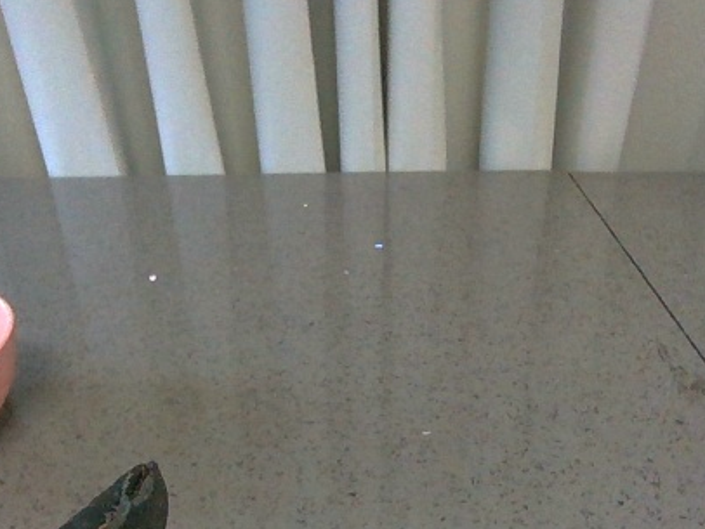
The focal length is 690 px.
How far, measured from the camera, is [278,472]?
0.330 metres

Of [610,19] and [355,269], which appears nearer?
[355,269]

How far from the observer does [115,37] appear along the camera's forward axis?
0.705 meters

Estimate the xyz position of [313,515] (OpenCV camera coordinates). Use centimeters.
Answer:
(-1.8, 11.4, 30.5)

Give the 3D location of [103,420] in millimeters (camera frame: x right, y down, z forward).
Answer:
(-135, 85, 372)

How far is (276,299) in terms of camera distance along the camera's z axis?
493mm

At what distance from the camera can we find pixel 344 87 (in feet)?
2.287

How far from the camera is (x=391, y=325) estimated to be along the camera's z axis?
456mm

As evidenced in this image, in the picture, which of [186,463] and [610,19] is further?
[610,19]

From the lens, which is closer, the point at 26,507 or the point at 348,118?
the point at 26,507

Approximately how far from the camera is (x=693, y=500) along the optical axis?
12.02 inches

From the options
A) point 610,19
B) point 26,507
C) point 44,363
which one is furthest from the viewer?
point 610,19

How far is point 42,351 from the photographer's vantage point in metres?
0.438

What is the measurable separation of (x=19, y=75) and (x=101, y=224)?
0.201m

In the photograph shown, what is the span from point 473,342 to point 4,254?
1.302 feet

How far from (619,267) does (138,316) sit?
35.6 centimetres

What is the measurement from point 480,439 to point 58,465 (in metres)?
0.213

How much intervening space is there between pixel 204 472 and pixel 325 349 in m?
0.124

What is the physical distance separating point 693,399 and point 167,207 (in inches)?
18.95

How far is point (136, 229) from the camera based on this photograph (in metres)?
0.616

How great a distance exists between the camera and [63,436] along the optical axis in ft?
1.181

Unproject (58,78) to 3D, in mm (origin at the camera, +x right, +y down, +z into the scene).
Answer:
(-288, -181, 697)

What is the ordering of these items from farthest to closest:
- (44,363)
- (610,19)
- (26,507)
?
(610,19)
(44,363)
(26,507)
